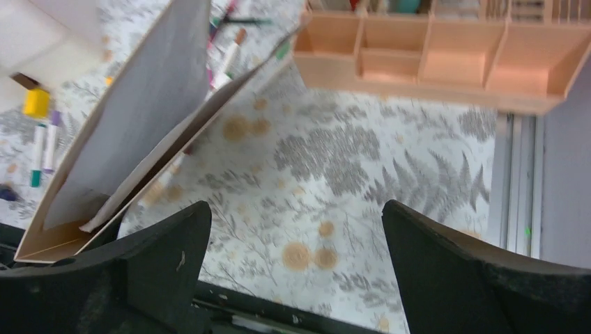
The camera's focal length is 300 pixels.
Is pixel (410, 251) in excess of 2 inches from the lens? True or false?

true

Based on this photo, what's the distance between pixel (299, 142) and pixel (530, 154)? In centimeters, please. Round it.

approx 30 centimeters

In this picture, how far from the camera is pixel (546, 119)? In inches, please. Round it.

Depth: 15 inches.

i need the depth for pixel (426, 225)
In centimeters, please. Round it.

The camera is 11 centimeters from pixel (426, 225).

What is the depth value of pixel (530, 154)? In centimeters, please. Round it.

Maybe 38 centimeters.

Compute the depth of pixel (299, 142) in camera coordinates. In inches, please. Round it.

Roughly 18 inches from the viewpoint.

